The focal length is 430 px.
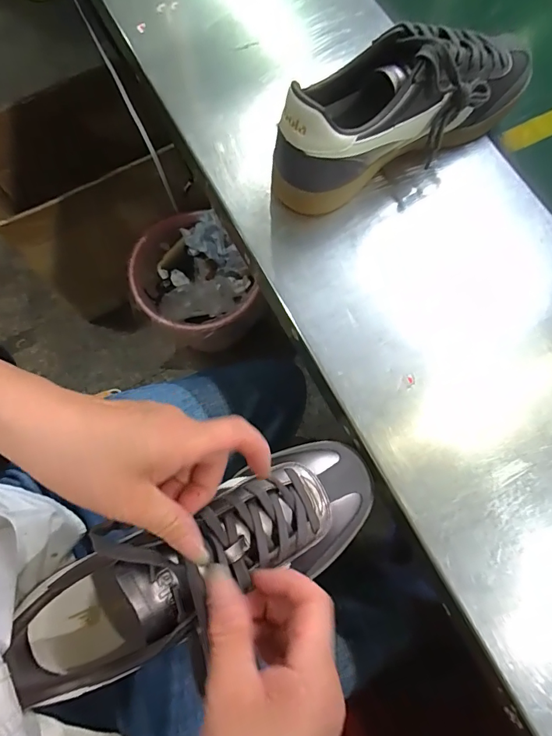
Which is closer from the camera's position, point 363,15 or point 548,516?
point 548,516

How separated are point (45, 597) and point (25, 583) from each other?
0.163 feet

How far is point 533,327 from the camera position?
1.323 feet

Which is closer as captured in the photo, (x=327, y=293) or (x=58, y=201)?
(x=327, y=293)

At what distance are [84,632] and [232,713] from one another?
0.531 ft

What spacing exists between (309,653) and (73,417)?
0.549 ft

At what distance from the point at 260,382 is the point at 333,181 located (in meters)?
0.25

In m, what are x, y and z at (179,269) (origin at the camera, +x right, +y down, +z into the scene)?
(-0.209, -0.214, 0.924)

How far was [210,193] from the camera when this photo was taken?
0.42m

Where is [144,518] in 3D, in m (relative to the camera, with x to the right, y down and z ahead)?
(-0.071, 0.081, 0.229)

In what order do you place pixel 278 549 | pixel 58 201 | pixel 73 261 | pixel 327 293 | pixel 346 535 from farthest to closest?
pixel 73 261 > pixel 58 201 > pixel 327 293 > pixel 346 535 > pixel 278 549

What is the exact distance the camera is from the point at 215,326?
837mm

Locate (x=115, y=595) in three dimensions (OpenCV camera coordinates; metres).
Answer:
(-0.119, 0.169, 0.315)

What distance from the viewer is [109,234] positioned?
825mm

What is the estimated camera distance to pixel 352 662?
0.42 metres

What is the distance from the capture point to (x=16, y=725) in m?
0.20

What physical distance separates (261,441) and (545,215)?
35.0 centimetres

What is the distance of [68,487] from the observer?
21.9 centimetres

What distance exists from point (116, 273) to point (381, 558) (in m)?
0.82

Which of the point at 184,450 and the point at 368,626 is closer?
the point at 184,450

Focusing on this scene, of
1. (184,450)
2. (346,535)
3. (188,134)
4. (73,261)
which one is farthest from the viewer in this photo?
(73,261)

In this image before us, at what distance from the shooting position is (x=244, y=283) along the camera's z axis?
0.90 m

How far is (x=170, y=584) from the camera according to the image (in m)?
0.26
